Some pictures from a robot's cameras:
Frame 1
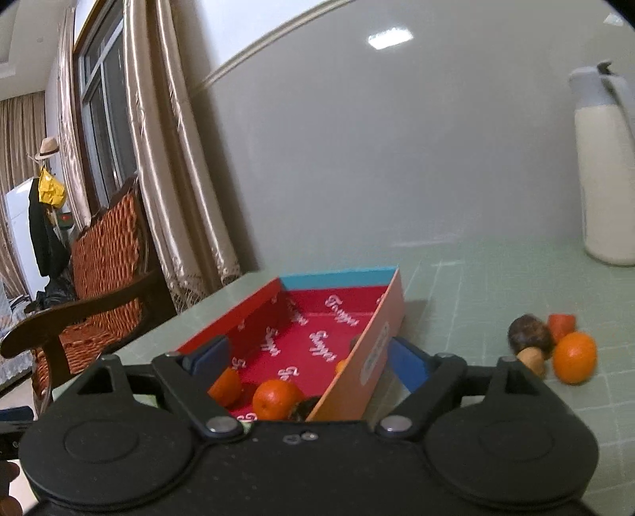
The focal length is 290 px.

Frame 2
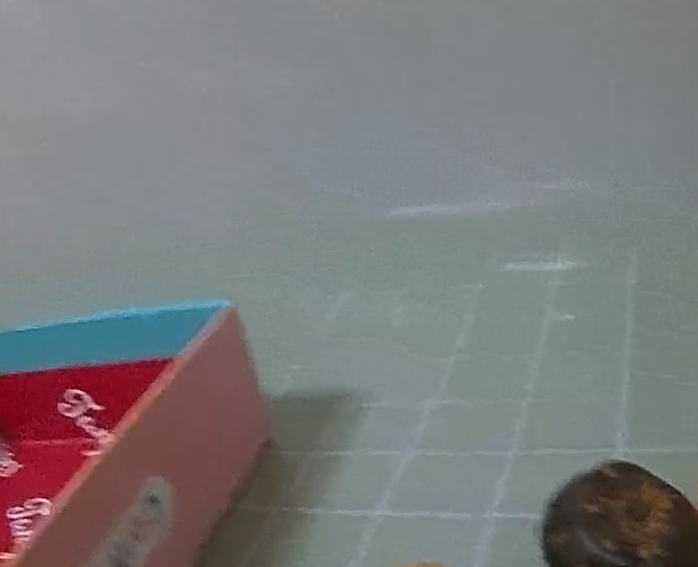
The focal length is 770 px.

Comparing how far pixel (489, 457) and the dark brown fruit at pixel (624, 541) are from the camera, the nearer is the dark brown fruit at pixel (624, 541).
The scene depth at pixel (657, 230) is 41.5 cm.
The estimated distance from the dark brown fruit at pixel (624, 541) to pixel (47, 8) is 55.0 cm.
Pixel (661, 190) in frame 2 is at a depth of 42.9 cm.
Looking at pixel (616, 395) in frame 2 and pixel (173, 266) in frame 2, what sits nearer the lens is pixel (616, 395) in frame 2.
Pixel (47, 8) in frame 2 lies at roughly 54.1 cm from the camera.
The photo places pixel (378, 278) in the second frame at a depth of 43.7 cm.
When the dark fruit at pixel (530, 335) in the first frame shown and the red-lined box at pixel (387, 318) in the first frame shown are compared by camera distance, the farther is the red-lined box.
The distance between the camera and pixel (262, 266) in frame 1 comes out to 77.3 cm.
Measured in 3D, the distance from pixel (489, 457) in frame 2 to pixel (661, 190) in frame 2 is 24.9 cm.
